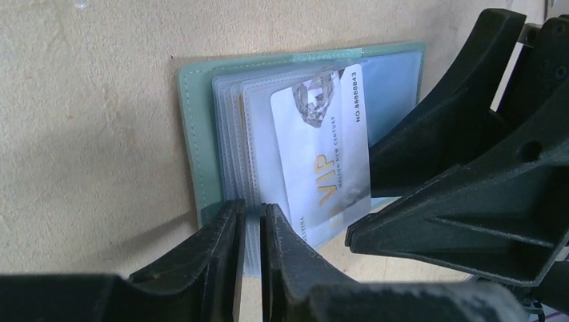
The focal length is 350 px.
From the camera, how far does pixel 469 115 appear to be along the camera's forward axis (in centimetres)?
18.3

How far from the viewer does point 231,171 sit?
151 mm

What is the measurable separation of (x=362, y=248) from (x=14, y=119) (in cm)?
14.4

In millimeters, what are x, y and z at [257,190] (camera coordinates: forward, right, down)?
(149, -12, 13)

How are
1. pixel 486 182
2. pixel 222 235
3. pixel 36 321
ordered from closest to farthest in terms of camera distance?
pixel 36 321
pixel 222 235
pixel 486 182

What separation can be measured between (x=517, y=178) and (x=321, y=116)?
0.275 feet

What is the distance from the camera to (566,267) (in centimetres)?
42.9

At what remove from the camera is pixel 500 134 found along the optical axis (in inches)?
7.00

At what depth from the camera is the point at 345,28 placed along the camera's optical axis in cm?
18.2

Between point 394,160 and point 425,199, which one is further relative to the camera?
point 394,160

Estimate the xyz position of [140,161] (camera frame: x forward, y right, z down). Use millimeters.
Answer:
(135, -57, 0)

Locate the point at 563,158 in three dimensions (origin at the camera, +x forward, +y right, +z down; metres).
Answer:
(0.132, 0.104, -0.001)

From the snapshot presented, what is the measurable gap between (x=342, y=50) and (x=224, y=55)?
2.72 inches

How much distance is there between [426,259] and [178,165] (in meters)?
0.12

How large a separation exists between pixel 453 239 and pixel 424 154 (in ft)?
0.17

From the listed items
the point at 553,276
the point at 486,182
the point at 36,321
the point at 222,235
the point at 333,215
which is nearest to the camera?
the point at 36,321

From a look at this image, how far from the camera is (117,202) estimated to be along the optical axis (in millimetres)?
133

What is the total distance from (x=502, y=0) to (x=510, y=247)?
0.21 m

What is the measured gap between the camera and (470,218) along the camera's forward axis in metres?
0.15

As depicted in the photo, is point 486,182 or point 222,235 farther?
point 486,182

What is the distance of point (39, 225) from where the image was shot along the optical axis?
0.389ft

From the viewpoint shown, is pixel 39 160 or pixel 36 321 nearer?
pixel 36 321

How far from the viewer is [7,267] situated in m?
0.12
